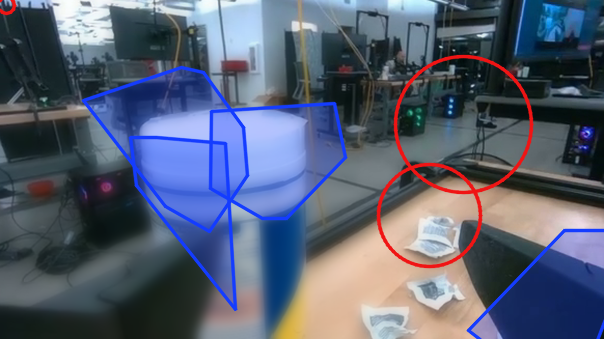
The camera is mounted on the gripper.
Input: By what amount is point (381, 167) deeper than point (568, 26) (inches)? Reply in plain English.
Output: 93.4 inches.
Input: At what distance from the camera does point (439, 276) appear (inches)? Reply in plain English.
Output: Estimated at 15.7 inches.
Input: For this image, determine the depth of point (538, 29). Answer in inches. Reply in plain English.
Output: Maybe 39.4 inches.
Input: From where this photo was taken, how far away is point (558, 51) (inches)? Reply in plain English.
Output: It's 44.5 inches away.
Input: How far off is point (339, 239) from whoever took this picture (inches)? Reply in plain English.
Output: Maybe 18.7 inches.
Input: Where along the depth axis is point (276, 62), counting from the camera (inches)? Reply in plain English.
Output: The camera is 238.7 inches from point (276, 62).
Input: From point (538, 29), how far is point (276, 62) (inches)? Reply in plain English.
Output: About 212.9 inches, straight-line.
